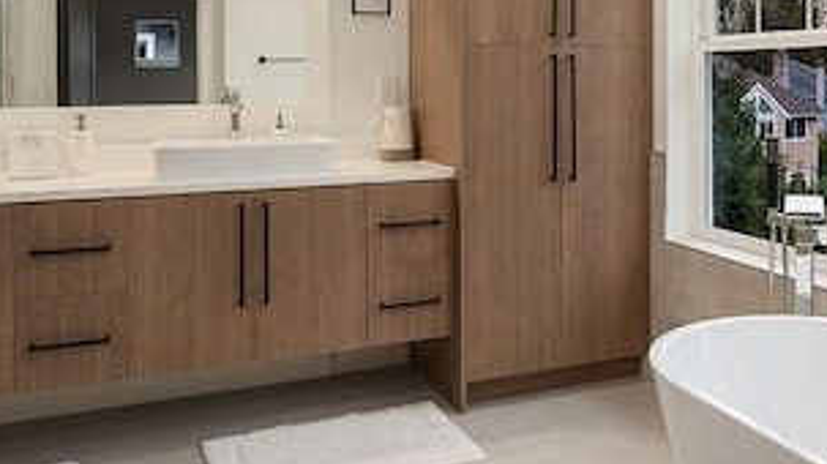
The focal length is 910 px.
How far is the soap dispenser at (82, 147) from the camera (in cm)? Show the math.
Edges: (80, 111), (80, 176)
True size ≈ 23.7 cm
Apparent size = 176 - 111 = 65 px
Distance = focal length * true size / apparent size = 910 * 23.7 / 65 = 331.8 cm
